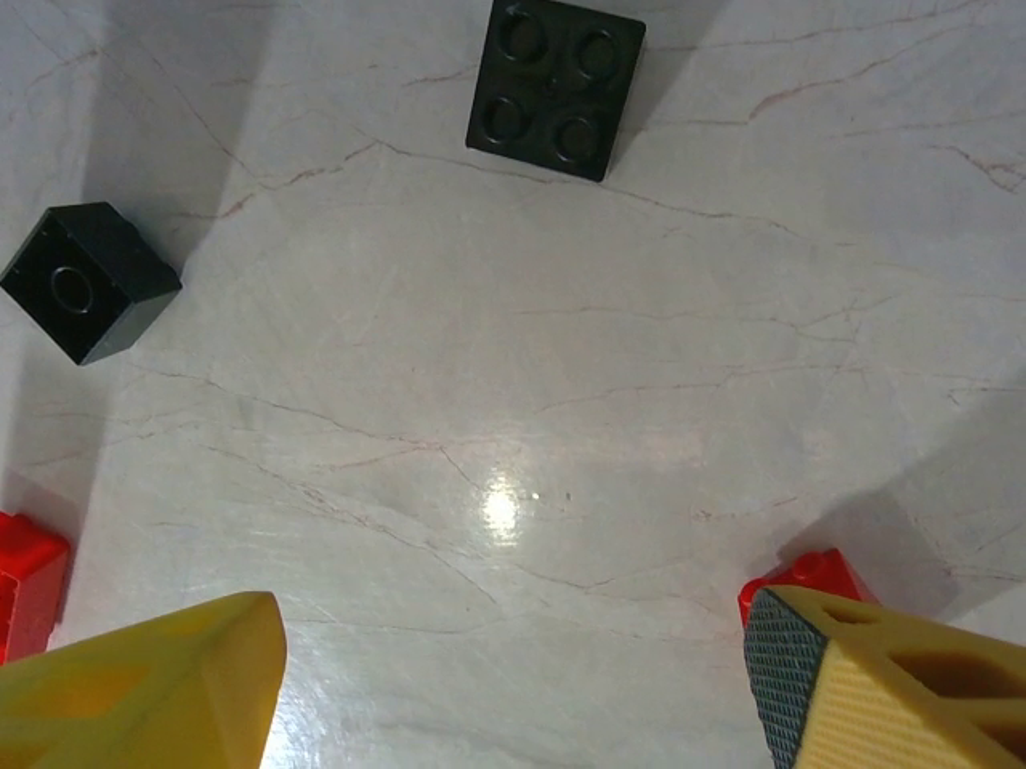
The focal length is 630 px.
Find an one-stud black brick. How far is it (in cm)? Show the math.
Pixel: (87, 279)
Endpoints: (41, 325), (135, 231)
Apparent size = √((135 − 41)² + (325 − 231)²) = 133 px
Physical size ≈ 3.6 cm
Depth = focal length × physical size ÷ apparent size = 630 × 3.6 ÷ 133 = 17.1 cm
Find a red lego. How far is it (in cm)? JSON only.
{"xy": [824, 569], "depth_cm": 16.6}
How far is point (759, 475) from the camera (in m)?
0.17
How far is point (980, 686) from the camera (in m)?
0.07
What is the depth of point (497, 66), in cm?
13.0
